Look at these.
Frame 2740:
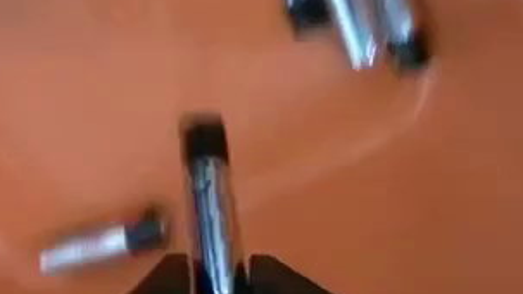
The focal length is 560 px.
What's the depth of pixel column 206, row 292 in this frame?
9.9 cm.

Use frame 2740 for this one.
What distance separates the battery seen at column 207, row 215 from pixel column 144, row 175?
9.1 cm.

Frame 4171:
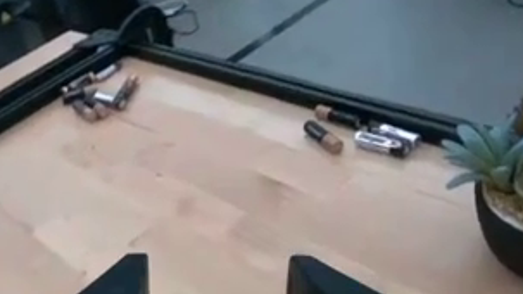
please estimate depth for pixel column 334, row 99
60.3 cm.

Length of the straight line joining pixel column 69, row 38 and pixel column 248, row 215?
54.1 cm.

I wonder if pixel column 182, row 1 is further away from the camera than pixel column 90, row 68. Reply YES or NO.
YES.

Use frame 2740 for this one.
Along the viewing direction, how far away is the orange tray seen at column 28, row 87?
17.7 cm.

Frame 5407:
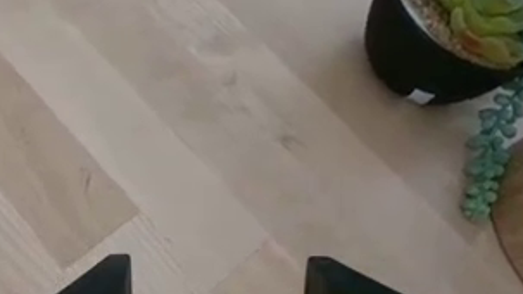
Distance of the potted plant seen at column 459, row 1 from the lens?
32.0 cm.

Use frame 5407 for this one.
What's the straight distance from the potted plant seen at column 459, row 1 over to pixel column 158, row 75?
16.7 cm.

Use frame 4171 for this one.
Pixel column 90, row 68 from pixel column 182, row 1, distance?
264.2 cm.

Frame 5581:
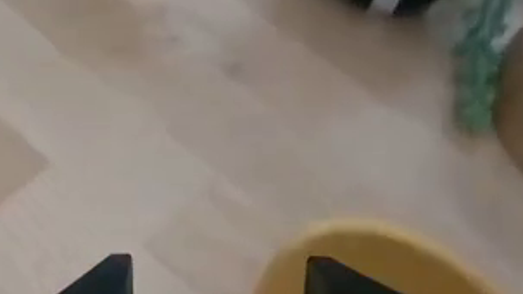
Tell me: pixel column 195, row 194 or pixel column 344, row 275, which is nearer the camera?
Pixel column 344, row 275.

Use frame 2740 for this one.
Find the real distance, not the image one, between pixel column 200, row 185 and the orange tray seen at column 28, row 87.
9.8 cm.

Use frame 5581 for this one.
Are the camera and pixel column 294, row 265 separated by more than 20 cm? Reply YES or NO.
NO.

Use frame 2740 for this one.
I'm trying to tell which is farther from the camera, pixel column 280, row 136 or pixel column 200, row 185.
Pixel column 280, row 136.

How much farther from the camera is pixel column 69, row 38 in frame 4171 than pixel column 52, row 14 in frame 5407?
57.1 cm.

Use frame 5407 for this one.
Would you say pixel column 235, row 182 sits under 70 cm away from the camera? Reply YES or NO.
YES.

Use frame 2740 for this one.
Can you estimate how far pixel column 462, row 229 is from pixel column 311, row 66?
6.5 cm.

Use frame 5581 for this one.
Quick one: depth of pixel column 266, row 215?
22.8 cm.

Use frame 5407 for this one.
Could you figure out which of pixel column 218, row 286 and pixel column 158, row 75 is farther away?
Pixel column 158, row 75.

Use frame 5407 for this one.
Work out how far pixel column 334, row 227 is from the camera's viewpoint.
30.8 cm.

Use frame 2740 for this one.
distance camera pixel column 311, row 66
17.8 cm.

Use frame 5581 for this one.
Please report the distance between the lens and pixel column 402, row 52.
31.2 cm.

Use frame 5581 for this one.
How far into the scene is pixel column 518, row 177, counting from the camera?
28.0 cm.

